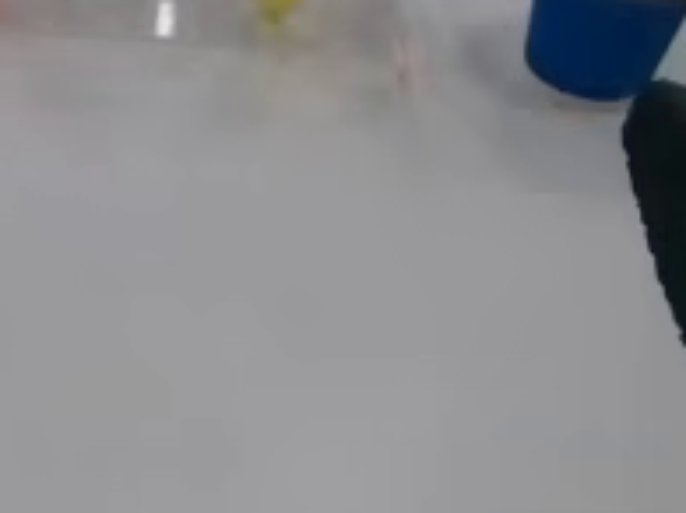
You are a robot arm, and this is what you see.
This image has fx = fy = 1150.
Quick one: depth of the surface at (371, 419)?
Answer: 0.426 m
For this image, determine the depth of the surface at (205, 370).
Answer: 0.428 m
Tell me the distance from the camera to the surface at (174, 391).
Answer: 0.419 m
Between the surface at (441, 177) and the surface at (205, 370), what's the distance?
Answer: 0.156 m
